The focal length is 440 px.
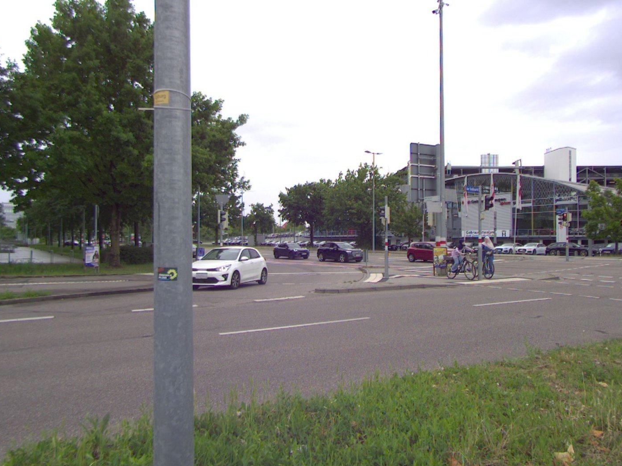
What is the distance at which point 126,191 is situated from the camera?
23600mm

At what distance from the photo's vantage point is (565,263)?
2532cm

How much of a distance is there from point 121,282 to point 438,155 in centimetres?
1461

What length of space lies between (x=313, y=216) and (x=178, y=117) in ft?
246

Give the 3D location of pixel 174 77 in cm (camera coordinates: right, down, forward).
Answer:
(-65, -71, 206)

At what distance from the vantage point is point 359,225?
67930 millimetres

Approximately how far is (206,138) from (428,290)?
17.4m

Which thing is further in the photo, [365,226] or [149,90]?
[365,226]

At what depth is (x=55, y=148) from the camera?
20297 mm

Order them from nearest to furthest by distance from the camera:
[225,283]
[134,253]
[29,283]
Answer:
[29,283], [225,283], [134,253]

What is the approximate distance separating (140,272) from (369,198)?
4678cm

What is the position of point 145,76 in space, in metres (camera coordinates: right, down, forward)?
(-0.78, -0.71, 2.04)

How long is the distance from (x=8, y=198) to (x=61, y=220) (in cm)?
4538

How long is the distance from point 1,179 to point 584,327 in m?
24.5

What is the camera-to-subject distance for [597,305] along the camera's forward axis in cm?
979

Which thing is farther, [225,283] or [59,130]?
[59,130]

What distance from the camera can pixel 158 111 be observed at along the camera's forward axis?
6.67 ft

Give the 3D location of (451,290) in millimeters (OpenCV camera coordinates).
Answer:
(3906, 1552, 12332)

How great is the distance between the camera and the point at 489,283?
14474 mm

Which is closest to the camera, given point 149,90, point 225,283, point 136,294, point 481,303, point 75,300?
point 149,90

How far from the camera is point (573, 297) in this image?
11080mm

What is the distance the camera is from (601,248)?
40689mm

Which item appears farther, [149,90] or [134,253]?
[134,253]
